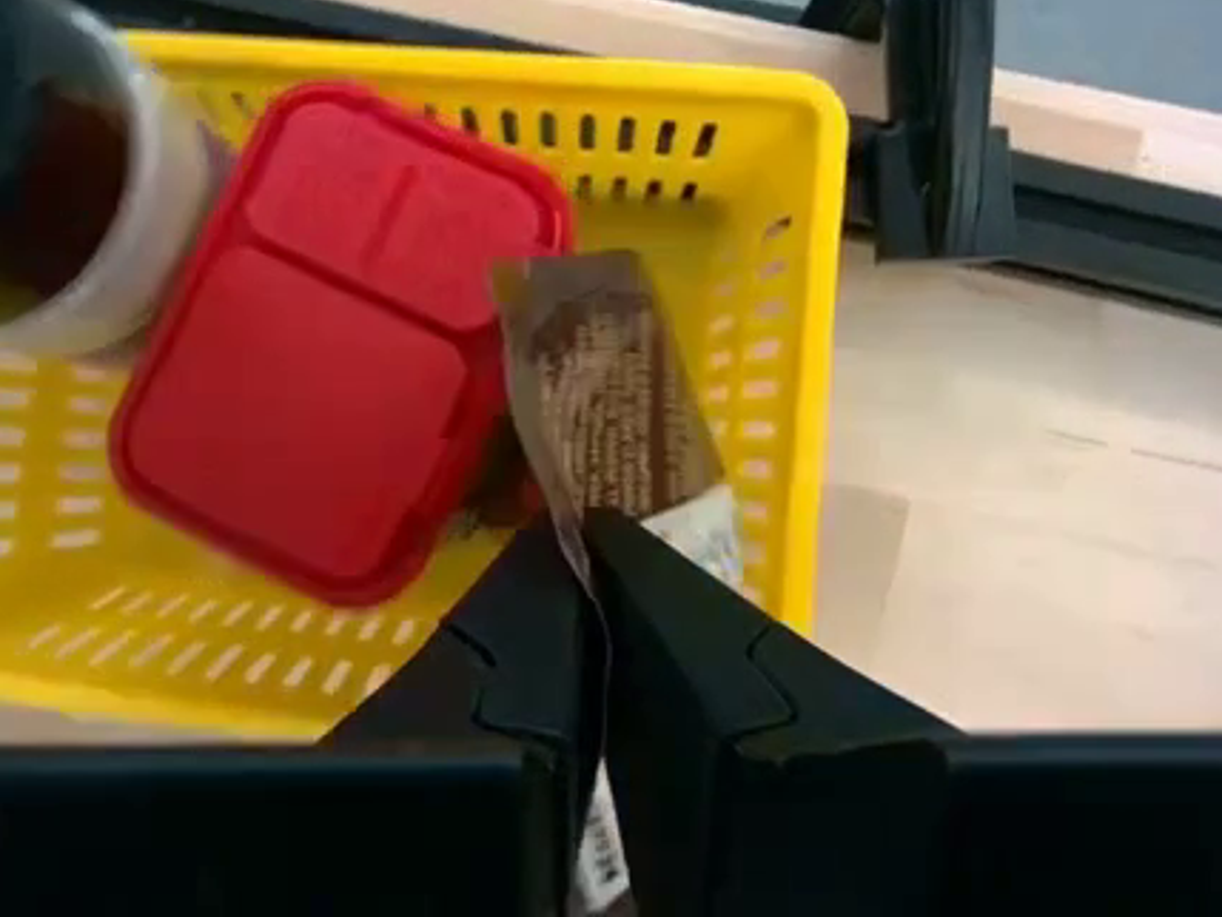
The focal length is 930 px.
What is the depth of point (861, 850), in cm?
4.1
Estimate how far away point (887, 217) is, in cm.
17.6
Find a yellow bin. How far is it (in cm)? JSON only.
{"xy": [49, 605], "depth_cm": 17.9}
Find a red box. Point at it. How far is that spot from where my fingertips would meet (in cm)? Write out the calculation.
Where the fingertips would meet: at (599, 559), depth ~ 10.9 cm
Red box: at (309, 408), depth ~ 12.1 cm
Forward = object depth - fingertip depth = 12.1 - 10.9 = 1.2 cm
Right of the fingertips ~ -3.7 cm
Down from the fingertips ~ -1.8 cm
Straight-line distance = sqrt(forward**2 + right**2 + down**2) = sqrt(1.2**2 + (-3.7)**2 + (-1.8)**2) = 4.3 cm
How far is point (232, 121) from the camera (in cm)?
17.3
